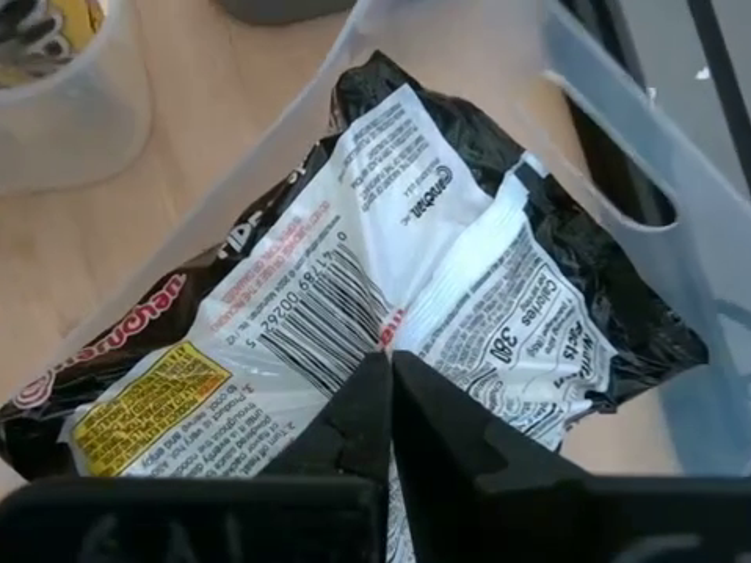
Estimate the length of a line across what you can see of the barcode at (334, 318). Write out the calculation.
True span: about 2.7 cm
Opposite edges: (295, 369), (368, 276)
Apparent span = sqrt((368 - 295)^2 + (369 - 276)^2) = 118 px
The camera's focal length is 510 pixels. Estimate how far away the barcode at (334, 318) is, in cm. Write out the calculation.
Distance = focal length * true span / apparent span = 510 * 2.7 / 118 = 11.7 cm
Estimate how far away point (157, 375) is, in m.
0.108
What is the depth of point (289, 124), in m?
0.179
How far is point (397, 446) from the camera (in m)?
0.090
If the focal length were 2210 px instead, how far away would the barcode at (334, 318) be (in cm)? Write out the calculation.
Distance = focal length * true span / apparent span = 2210 * 2.7 / 118 = 50.6 cm
